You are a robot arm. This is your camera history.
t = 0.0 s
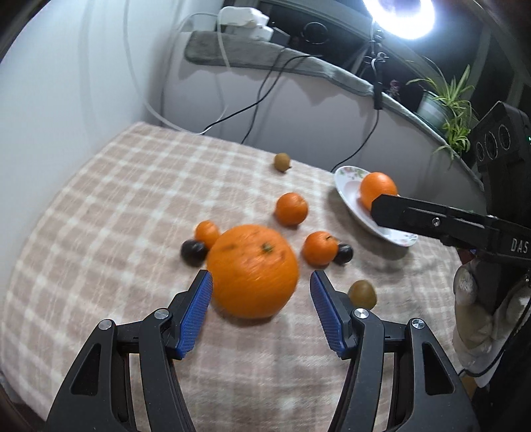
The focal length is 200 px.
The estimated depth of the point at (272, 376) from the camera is 5.0 in.
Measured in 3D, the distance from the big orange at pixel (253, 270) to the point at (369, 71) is 20.8 in.
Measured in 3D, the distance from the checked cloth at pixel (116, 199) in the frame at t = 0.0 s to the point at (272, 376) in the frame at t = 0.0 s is 9.5 in.
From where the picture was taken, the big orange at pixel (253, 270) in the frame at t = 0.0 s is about 5.1 in away.
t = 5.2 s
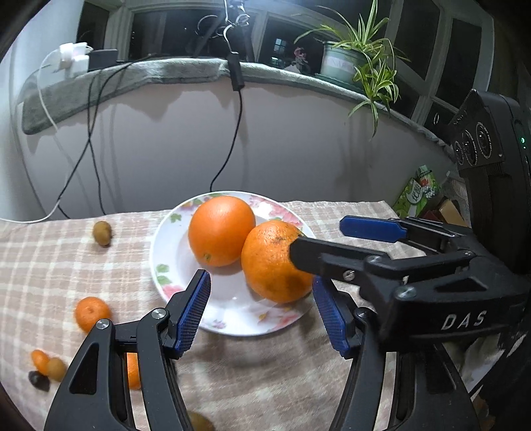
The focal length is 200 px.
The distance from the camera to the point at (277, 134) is 15.4 in.
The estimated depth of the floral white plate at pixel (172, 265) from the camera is 7.2 in.
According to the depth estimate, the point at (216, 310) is 6.5 in from the camera.
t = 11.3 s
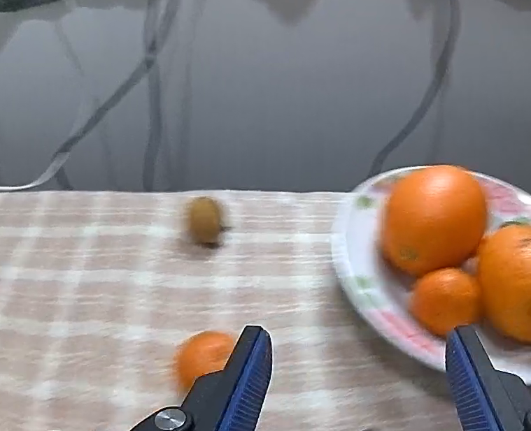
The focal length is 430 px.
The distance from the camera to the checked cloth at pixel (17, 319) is 8.8 in.
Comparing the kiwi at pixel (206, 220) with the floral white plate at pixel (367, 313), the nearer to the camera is the floral white plate.
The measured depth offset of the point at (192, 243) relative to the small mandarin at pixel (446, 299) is 3.0 in.
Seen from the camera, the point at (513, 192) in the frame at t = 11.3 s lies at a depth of 11.2 in.
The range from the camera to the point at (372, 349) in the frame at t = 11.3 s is 8.7 in.
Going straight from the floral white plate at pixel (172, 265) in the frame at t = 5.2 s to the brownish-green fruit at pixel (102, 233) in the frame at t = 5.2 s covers 4.2 in.
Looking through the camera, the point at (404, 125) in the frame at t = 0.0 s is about 15.8 in away.
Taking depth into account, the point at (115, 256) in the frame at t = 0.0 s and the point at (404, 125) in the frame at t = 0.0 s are 25.2 in apart.
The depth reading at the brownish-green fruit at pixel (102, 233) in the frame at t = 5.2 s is 7.4 in.
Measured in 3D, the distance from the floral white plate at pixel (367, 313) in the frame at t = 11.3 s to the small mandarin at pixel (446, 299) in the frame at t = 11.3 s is 1.7 in.
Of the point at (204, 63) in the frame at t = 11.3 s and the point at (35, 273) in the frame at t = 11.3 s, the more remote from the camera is the point at (204, 63) in the frame at t = 11.3 s.
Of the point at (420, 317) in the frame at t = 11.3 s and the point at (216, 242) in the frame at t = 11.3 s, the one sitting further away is the point at (216, 242) in the frame at t = 11.3 s.
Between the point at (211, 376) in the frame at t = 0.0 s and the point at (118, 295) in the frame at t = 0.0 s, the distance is 3.9 in.
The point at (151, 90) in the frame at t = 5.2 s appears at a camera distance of 9.9 in.
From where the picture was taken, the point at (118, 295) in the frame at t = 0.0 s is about 5.2 in away.
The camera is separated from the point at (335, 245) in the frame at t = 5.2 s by 3.8 in.
